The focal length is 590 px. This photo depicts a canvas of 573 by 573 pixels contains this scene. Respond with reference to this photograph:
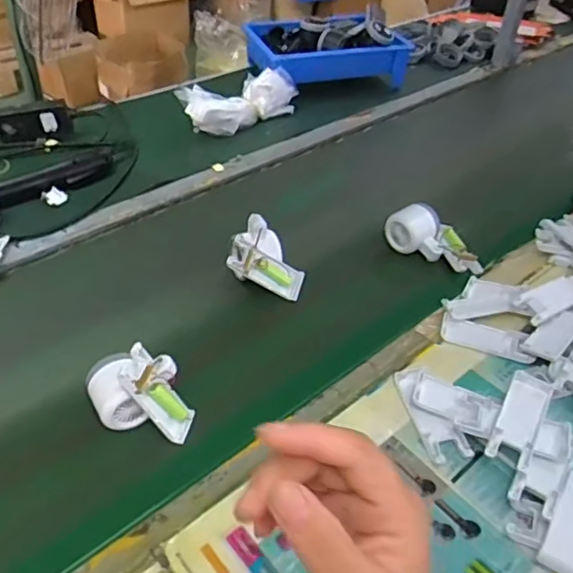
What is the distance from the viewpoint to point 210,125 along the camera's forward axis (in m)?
1.030

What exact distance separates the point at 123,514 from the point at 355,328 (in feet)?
1.058

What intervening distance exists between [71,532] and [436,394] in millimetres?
372

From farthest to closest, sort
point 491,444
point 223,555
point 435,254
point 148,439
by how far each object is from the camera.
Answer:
1. point 435,254
2. point 148,439
3. point 491,444
4. point 223,555

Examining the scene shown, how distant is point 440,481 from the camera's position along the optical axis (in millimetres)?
545

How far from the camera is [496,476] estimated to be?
54.1 centimetres

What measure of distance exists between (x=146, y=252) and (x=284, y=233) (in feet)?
0.643

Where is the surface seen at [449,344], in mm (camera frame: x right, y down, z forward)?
(183, 65, 659)

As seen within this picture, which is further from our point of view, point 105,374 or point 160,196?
point 160,196

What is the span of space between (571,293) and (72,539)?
592mm

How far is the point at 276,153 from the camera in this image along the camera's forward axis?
0.997 meters

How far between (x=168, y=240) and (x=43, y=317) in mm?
192

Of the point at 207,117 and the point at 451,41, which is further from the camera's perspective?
the point at 451,41

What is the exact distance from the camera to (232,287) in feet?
2.455

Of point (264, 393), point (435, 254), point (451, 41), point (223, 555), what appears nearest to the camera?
point (223, 555)

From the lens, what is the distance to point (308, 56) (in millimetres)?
1134

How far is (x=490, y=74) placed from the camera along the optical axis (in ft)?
4.230

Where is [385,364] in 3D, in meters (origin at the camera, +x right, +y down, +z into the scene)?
(0.108, 0.086, 0.640)

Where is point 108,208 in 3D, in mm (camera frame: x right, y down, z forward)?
(-260, -114, 853)

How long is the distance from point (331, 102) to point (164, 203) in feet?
1.456

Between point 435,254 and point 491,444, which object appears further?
point 435,254

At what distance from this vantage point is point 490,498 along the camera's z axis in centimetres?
53.3

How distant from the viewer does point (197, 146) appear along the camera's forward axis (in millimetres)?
1066
